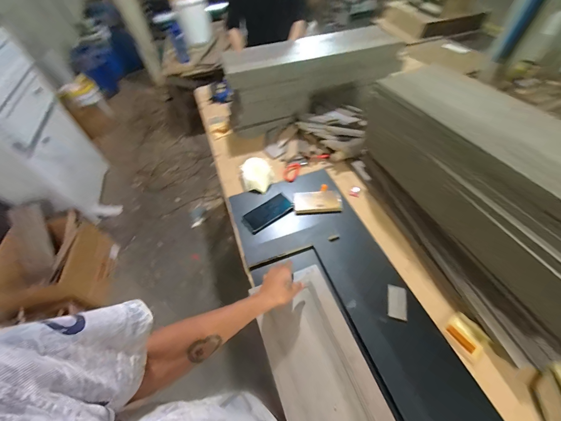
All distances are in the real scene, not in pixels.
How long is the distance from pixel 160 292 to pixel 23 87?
4.352ft

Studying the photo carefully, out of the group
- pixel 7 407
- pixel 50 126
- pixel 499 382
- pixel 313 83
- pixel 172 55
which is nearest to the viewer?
pixel 7 407

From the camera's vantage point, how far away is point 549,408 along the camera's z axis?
46.9cm

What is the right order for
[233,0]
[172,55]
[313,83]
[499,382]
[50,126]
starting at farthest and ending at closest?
[172,55] > [50,126] > [233,0] > [313,83] > [499,382]

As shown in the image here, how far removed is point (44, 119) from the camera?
1407 mm

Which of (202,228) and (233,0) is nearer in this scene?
(233,0)

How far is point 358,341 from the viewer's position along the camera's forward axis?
523mm

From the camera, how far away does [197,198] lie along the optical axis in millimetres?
1879

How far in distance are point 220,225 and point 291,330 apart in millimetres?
1230

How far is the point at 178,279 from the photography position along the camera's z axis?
157.3cm

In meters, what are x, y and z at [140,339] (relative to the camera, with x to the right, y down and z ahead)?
(-0.177, 0.163, 0.305)

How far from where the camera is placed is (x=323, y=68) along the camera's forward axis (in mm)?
937

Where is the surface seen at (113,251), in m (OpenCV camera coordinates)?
(-1.013, 0.249, 1.464)

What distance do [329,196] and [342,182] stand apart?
9.1 centimetres

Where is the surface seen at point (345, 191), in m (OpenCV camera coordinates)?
(0.222, -0.067, 0.832)

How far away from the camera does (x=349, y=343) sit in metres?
0.520

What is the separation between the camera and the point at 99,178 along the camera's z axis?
2.270 m

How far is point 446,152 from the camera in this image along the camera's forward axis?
0.576 metres

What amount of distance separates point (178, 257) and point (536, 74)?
302.8 centimetres

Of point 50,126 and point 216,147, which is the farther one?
point 50,126

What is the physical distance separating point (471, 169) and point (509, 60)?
7.492 ft

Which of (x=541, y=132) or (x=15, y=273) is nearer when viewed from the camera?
(x=541, y=132)

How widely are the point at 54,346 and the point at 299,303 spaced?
0.477 meters
